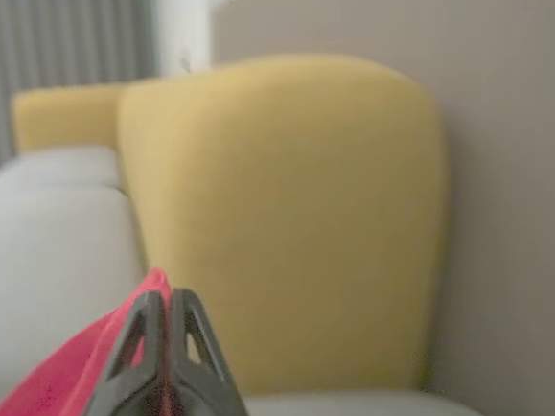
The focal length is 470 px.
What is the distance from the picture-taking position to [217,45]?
1666 mm

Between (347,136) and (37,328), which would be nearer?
(347,136)

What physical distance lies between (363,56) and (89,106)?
217.7 centimetres

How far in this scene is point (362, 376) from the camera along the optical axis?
590 millimetres

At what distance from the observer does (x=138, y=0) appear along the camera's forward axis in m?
3.419

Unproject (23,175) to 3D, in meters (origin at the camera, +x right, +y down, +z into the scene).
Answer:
(-1.008, -0.144, 1.758)

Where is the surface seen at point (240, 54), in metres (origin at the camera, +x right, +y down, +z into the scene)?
(-0.112, -0.438, 1.426)

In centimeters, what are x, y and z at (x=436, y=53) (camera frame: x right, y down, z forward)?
(17.6, -17.5, 62.3)

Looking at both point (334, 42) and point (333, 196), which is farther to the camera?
point (334, 42)

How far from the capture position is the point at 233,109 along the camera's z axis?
495 mm

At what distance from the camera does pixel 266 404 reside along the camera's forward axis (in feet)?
1.472

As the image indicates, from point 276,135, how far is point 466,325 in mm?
305

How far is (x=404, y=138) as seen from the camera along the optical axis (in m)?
0.541

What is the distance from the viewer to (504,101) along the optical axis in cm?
53.1

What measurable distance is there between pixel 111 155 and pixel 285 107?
1.981 metres

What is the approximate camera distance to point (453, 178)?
596 millimetres

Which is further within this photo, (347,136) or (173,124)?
(173,124)

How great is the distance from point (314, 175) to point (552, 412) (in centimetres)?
31.2

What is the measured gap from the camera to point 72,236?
3.110ft

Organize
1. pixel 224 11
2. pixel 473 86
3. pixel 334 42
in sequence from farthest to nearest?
pixel 224 11 → pixel 334 42 → pixel 473 86

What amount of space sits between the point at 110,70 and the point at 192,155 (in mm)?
3297

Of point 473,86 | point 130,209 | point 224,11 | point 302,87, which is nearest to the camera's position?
point 302,87

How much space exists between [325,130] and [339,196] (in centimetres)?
6.8
